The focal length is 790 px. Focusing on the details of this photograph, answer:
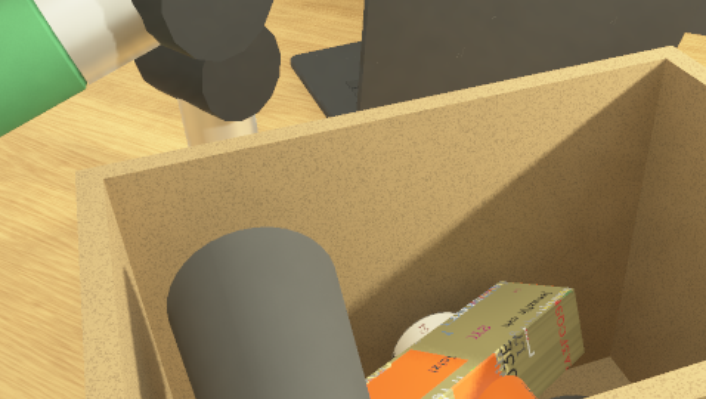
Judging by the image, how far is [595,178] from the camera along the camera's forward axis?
1.397 feet

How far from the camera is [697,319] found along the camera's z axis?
416 mm

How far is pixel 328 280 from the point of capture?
314 millimetres

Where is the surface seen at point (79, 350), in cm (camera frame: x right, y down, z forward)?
(-19.7, 10.9, 56.6)

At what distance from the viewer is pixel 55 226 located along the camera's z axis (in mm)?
692

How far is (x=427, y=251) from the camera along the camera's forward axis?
41.9 centimetres

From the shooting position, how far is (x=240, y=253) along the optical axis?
1.004 ft

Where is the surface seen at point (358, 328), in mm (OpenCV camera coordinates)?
(3, 72, 435)

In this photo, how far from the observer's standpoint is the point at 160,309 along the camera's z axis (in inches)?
15.22

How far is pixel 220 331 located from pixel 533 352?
17.2 centimetres

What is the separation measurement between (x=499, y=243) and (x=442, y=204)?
49mm

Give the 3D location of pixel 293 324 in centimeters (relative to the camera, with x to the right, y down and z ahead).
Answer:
(-2.1, 4.4, 27.8)

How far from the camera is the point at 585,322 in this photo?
0.493 m

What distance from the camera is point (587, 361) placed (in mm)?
516
